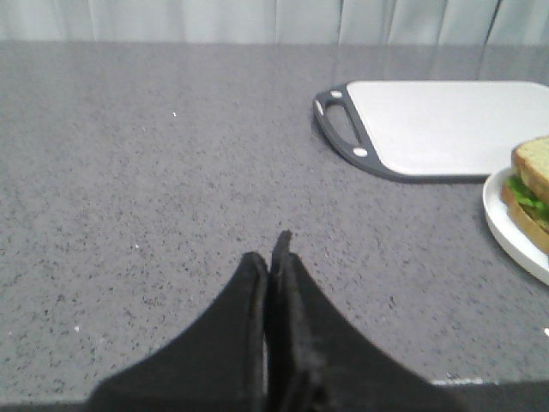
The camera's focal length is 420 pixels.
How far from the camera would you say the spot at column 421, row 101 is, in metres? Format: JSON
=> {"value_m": 0.575}
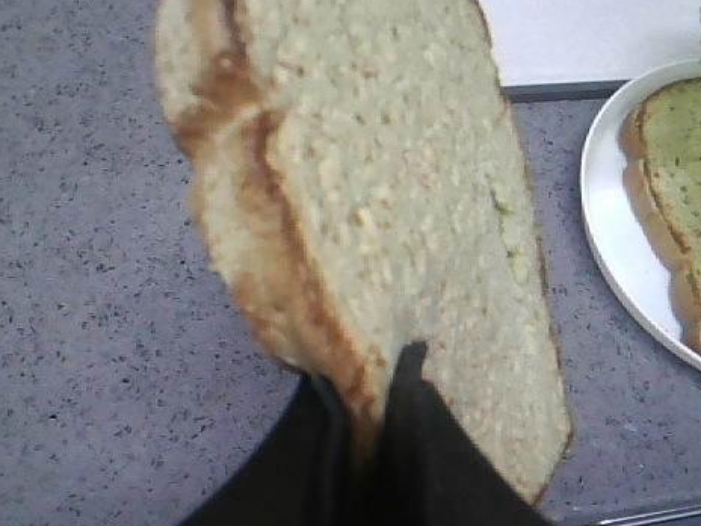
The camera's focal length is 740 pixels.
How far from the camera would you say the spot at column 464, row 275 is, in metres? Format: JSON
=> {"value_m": 0.145}
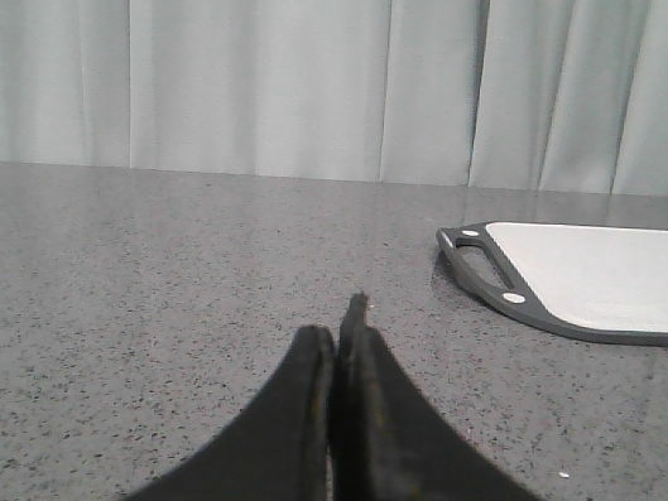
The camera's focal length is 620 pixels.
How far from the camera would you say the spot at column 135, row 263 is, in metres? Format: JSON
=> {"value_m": 0.478}
